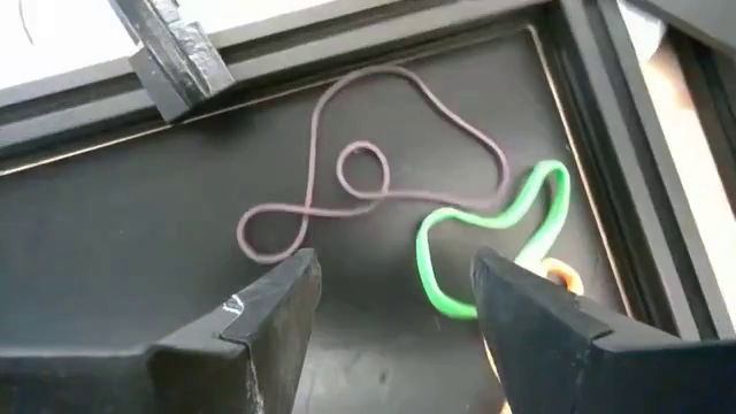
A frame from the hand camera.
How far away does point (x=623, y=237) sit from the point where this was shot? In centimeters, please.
14.1 cm.

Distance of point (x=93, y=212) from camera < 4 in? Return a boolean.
False

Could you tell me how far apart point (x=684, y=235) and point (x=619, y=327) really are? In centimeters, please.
10.0 cm.

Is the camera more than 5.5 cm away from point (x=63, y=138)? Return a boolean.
True

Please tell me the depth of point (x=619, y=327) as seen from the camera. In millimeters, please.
63 mm.

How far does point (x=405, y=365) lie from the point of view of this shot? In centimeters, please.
14.0 cm.

